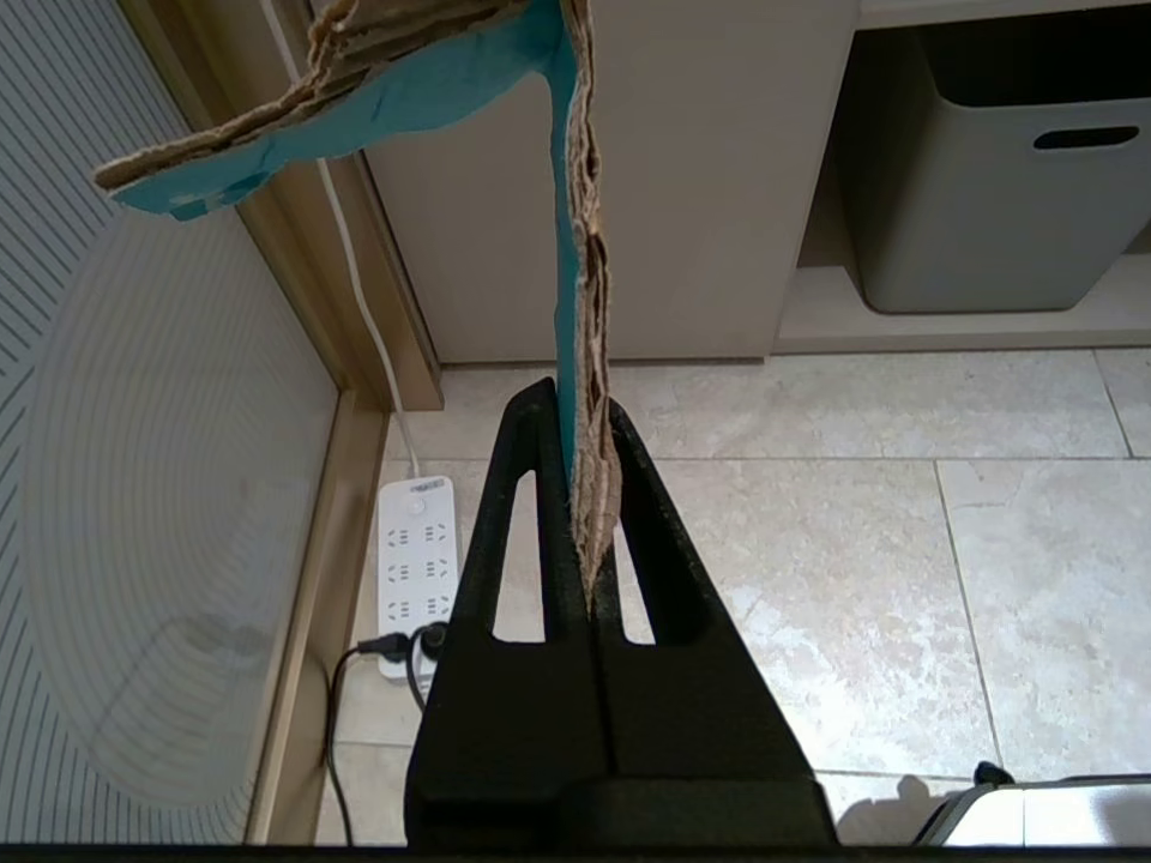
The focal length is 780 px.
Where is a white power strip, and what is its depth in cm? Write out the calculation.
Position in the image: (417, 519)
Edges: (419, 478), (419, 626)
Apparent size = 626 - 478 = 148 px
Real size: about 16.8 cm
Distance = focal length * real size / apparent size = 780 * 16.8 / 148 = 88.5 cm
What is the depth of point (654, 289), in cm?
82.6
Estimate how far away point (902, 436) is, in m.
0.86
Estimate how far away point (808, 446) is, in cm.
87.0
